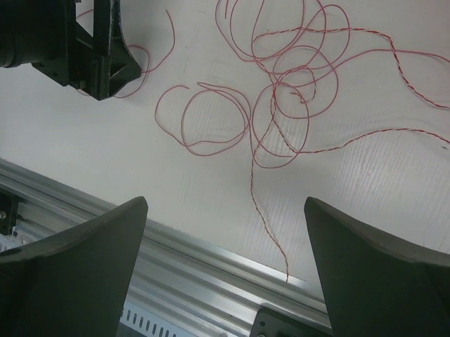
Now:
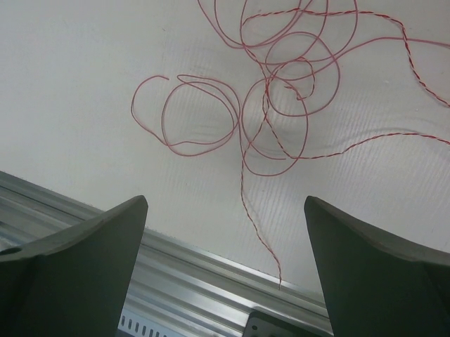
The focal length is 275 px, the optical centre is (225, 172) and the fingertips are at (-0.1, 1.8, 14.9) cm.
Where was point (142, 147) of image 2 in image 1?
[163, 148]
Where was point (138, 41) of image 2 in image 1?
[164, 57]
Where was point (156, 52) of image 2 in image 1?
[179, 65]
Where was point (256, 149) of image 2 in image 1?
[265, 148]
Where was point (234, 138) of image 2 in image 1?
[245, 138]
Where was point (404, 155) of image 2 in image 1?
[400, 151]
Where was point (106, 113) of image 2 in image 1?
[132, 119]
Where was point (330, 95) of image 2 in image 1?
[330, 99]
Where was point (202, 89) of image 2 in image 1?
[218, 96]
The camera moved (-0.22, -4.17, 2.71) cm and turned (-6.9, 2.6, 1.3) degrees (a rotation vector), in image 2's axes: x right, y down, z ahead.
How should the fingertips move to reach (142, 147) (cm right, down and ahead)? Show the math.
Same point in image 1: (163, 148)
Lens distortion: small
Without the rotation = (163, 148) rotated by (6.9, -2.6, -1.3) degrees = (148, 115)
Disparity in y = 115 - 147 = -32 px
Pixels from centre = 115 - 172 = -57 px
Depth = (focal length * move down - pixels from centre * move ahead) / disparity = (275 * (-4.17) - (-57) * 2.71) / (-32) = (-1146.75 - (-154.47)) / (-32) = -992.28 / (-32) = 31.0 cm
Right of the camera = (x - centre x) * depth / focal length = (142 - 225) * 31.0 / 275 = -9.4 cm
Down from the camera = (y - centre y) * depth / focal length = (147 - 172) * 31.0 / 275 = -2.8 cm
Offset = (right, down, depth) - fingertips = (-9.4, -2.8, 31.0) - (-0.1, 1.8, 14.9) = (-9.3, -4.6, 16.1) cm
Would the fingertips close on that exact spot? no
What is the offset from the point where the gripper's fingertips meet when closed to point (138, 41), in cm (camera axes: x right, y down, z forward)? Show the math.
Same point in image 1: (164, 57)
Lens distortion: small
Without the rotation = (164, 57) rotated by (6.9, -2.6, -1.3) degrees = (143, 16)
Disparity in y = 16 - 41 = -25 px
Pixels from centre = 16 - 172 = -156 px
Depth = (focal length * move down - pixels from centre * move ahead) / disparity = (275 * (-4.17) - (-156) * 2.71) / (-25) = (-1146.75 - (-422.76)) / (-25) = -723.99 / (-25) = 29.0 cm
Right of the camera ~ -9.4 cm
Down from the camera ~ -14.0 cm
Offset = (right, down, depth) - fingertips = (-9.4, -14.0, 29.0) - (-0.1, 1.8, 14.9) = (-9.3, -15.8, 14.1) cm
Would the fingertips close on that exact spot? no
